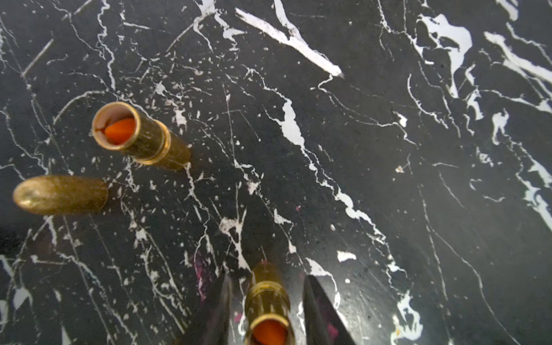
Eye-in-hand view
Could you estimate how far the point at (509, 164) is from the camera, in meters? 0.146 m.
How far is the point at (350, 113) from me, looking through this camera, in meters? Close to 0.143 m.
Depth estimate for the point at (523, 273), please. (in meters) The depth is 0.141 m.
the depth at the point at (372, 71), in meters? 0.146 m from the camera.
